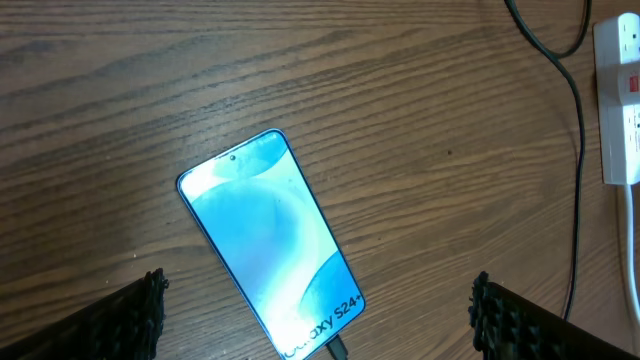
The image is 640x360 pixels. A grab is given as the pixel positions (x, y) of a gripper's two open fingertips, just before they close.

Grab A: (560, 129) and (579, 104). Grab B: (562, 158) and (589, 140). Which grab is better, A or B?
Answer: A

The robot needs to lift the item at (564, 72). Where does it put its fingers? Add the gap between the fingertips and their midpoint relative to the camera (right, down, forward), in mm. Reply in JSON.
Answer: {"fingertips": [[555, 96], [576, 78]], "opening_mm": 48, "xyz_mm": [280, -107, 367]}

